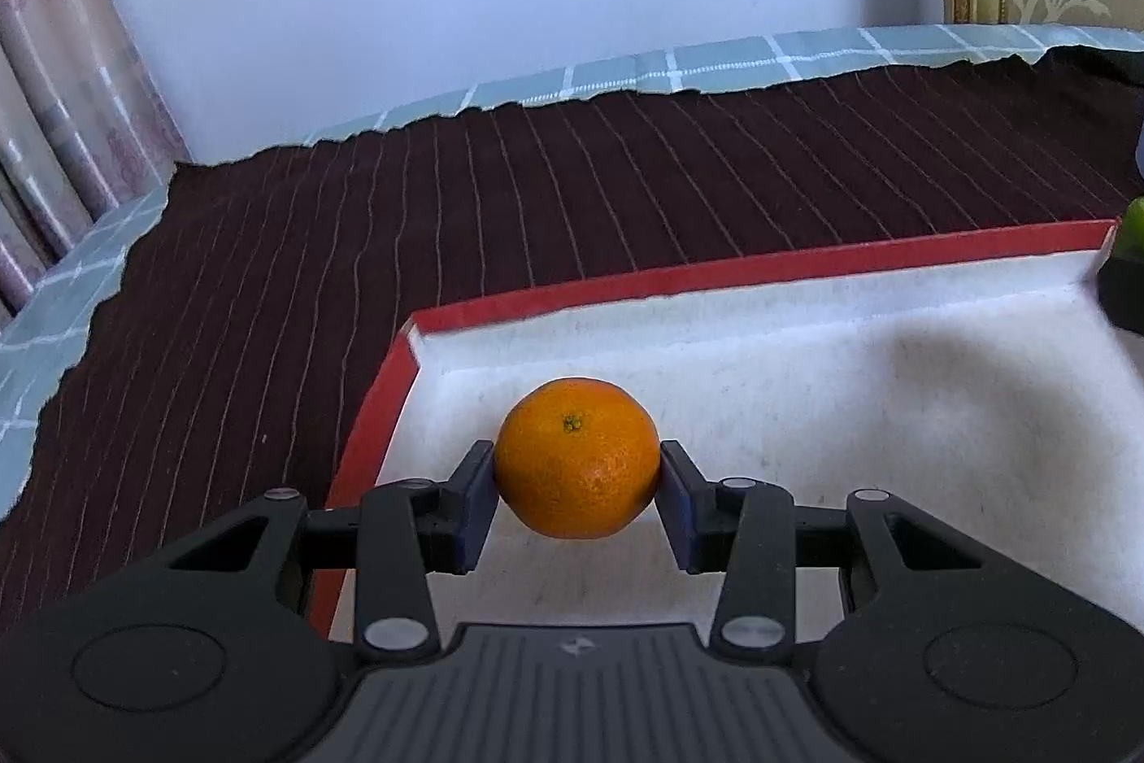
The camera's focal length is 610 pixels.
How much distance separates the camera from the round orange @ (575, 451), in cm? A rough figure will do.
Around 13 centimeters

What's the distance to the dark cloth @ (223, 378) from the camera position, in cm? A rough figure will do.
Around 29 centimeters

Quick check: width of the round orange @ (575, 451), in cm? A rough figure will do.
Around 4 centimeters

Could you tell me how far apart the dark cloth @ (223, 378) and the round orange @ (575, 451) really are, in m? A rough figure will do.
Around 0.26 meters

